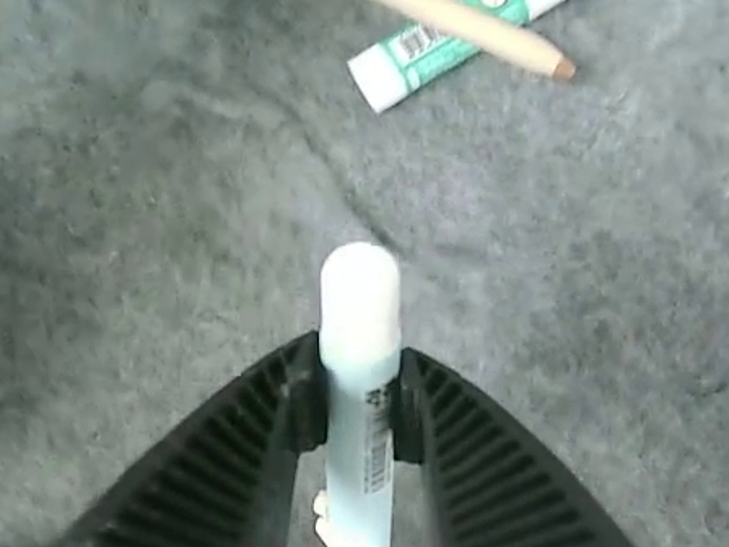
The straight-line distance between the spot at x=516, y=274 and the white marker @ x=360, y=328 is 146 millimeters.
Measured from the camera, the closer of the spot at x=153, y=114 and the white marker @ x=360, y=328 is the white marker @ x=360, y=328.
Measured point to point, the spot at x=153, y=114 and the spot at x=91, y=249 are 51 millimeters apart.
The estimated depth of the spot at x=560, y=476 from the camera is 98 millimeters.
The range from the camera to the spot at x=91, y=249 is 260 millimeters.
